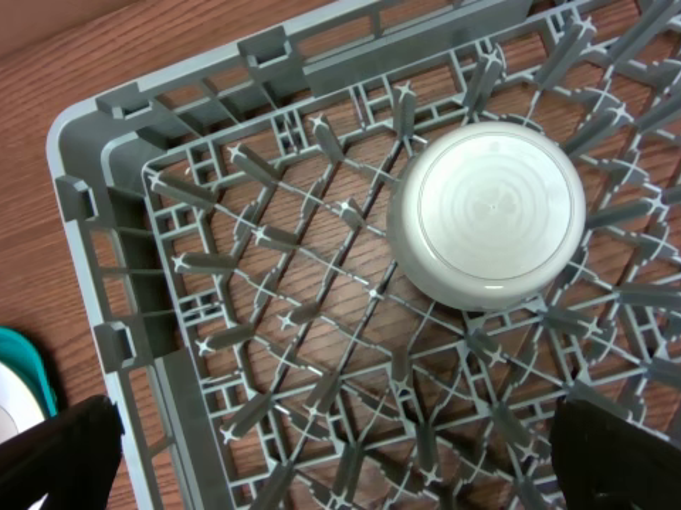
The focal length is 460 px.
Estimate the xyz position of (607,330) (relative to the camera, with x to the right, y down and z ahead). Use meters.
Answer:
(0.180, 0.051, 0.310)

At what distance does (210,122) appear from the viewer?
347 mm

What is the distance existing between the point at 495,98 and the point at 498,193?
0.129m

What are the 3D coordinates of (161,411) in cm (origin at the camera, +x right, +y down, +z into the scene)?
(-11.8, 10.3, 30.2)

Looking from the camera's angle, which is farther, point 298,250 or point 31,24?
point 31,24

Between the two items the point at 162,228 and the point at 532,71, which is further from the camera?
the point at 162,228

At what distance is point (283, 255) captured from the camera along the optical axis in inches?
13.76

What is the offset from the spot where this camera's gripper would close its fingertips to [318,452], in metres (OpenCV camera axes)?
(-0.015, 0.112, 0.245)

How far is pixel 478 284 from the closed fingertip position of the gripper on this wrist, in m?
0.172

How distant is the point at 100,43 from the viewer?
39.3cm

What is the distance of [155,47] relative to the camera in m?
0.385

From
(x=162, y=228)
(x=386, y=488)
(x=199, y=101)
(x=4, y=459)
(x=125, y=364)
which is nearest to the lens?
(x=4, y=459)

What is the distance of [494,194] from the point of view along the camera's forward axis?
0.812 feet

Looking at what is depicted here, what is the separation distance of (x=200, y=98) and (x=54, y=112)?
0.594 ft

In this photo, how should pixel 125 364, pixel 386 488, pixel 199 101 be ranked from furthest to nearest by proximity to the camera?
1. pixel 386 488
2. pixel 199 101
3. pixel 125 364

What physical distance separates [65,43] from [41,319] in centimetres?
24.2

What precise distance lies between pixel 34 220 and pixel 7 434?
17.8 cm

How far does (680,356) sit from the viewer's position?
12.15 inches

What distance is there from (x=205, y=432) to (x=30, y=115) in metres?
0.314

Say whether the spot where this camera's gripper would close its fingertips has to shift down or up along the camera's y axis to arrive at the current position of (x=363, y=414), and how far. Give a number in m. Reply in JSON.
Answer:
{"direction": "down", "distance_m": 0.082}

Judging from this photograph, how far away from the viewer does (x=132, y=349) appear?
0.290m

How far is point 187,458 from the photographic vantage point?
0.305m

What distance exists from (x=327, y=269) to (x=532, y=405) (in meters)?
0.173

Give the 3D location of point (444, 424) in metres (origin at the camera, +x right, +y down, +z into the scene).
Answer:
(0.074, 0.119, 0.325)

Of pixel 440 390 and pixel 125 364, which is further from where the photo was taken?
pixel 440 390

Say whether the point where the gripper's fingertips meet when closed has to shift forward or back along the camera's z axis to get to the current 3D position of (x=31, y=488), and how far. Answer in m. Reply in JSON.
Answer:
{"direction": "back", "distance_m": 0.026}

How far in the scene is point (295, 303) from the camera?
0.344 m
